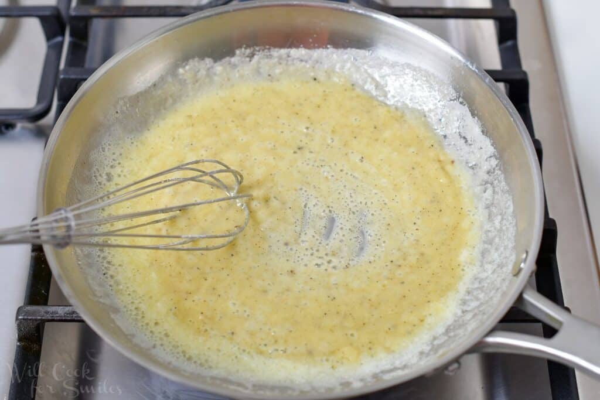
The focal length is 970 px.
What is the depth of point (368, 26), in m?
0.560
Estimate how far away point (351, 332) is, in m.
0.486
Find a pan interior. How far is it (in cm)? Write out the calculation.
Pixel: (384, 91)
Edges: (108, 118), (513, 225)
Apparent span = sqrt((513 - 108)**2 + (225 - 118)**2) = 419 px
Real span ~ 24.0 cm
Depth = focal length * real span / apparent span = 970 * 24.0 / 419 = 55.6 cm
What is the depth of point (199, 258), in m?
0.511
